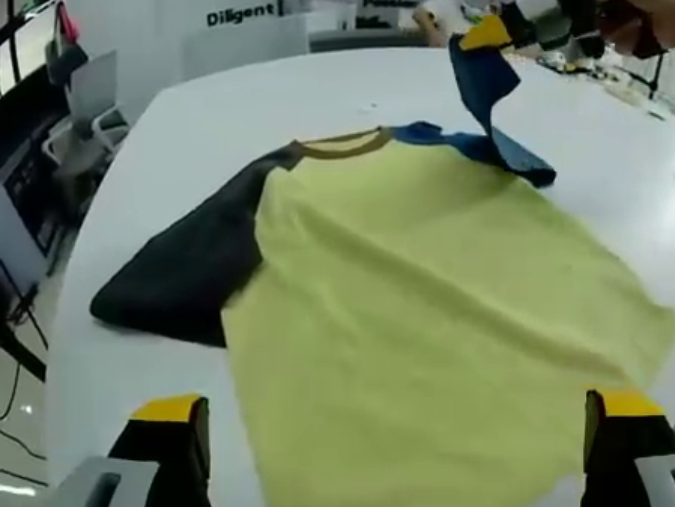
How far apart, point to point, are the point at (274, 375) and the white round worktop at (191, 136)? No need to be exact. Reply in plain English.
The Euclidean distance from the point at (274, 375) to the white round worktop at (191, 136) measures 18 inches.
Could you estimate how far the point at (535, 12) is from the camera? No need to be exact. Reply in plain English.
Seen from the camera, the point at (535, 12) lies at a depth of 6 inches.
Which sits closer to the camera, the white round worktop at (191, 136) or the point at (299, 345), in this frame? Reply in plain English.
Of the white round worktop at (191, 136) and the point at (299, 345), the camera is closer to the point at (299, 345).
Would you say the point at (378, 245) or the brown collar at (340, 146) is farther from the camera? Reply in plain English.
Measured from the camera, the farther of the point at (378, 245) and the brown collar at (340, 146) is the brown collar at (340, 146).
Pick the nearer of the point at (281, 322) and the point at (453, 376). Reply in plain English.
Depth-wise, of the point at (281, 322) and the point at (453, 376), the nearer is the point at (453, 376).
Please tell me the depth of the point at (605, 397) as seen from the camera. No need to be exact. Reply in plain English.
Relative to the camera, the point at (605, 397) sits at a depth of 3 inches.
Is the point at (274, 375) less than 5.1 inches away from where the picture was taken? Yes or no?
No
